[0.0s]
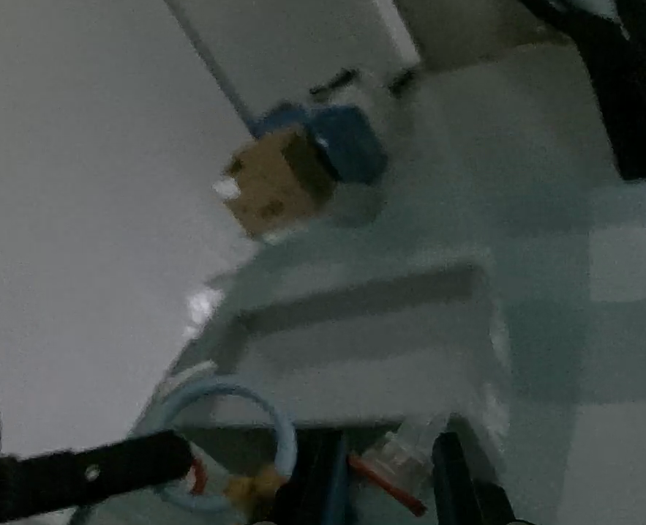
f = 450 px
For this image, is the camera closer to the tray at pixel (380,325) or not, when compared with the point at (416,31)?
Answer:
yes
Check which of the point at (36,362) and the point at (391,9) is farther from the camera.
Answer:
the point at (391,9)
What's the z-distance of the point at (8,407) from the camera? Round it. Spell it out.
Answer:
thirty-two inches
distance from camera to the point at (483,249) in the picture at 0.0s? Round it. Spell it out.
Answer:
thirteen inches
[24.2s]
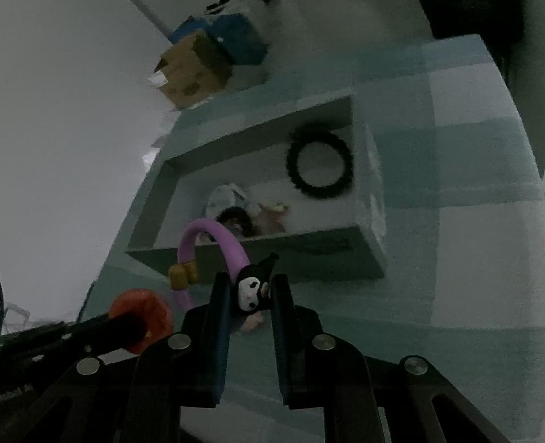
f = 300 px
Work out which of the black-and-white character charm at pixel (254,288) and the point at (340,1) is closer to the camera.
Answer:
the black-and-white character charm at pixel (254,288)
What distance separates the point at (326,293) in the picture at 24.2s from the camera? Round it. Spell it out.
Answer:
seven inches
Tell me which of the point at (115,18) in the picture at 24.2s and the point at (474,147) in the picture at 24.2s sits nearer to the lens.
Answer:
the point at (474,147) in the picture at 24.2s
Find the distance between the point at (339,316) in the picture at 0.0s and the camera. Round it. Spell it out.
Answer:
eleven inches
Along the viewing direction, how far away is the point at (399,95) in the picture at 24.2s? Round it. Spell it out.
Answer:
nine inches
